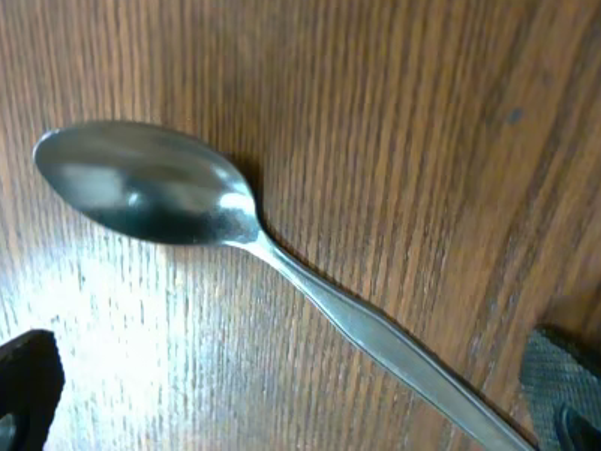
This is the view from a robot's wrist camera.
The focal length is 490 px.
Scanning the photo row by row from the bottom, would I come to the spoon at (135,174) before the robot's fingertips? No.
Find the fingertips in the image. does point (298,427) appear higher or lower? Point (298,427) is lower in the image.
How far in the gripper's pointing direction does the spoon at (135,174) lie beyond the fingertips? Close to 0.4 inches.
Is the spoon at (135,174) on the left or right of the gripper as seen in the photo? Pretty sure it's left.
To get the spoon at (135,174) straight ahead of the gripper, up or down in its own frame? Go up.
